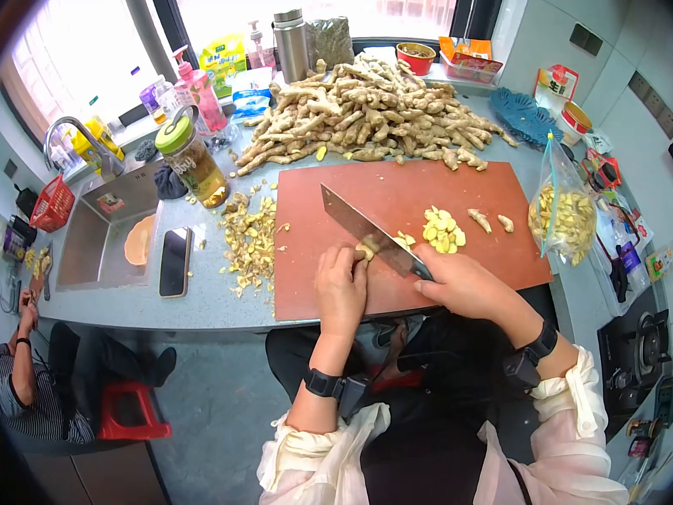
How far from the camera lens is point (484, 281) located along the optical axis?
0.851ft

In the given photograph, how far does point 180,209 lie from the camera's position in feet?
1.68

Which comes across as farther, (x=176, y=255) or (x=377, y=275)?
(x=176, y=255)

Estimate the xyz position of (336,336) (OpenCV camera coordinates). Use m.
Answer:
(-0.001, 0.119, 0.354)

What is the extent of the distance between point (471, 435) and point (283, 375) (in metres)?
0.47

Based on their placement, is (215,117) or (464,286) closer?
(464,286)

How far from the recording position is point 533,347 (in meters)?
0.23

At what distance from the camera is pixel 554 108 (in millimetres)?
505

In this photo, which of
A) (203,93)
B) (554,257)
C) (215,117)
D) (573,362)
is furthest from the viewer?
(215,117)

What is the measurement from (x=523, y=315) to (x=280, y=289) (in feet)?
1.18

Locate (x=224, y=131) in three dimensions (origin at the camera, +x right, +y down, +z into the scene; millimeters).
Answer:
(-303, -317, 588)

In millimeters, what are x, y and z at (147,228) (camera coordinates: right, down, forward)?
(-655, -77, 711)

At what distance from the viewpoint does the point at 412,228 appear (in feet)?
1.43

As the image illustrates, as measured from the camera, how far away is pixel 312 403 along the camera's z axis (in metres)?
0.33

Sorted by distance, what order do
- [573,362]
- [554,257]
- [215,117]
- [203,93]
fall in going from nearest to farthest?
[573,362]
[554,257]
[203,93]
[215,117]

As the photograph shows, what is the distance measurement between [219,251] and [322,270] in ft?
0.76

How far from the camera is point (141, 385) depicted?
3.293 ft

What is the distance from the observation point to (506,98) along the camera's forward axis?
585mm

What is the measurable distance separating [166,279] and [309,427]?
0.39 metres

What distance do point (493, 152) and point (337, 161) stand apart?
0.39m

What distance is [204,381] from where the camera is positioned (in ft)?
3.59

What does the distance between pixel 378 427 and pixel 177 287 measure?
461mm

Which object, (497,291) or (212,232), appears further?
(212,232)
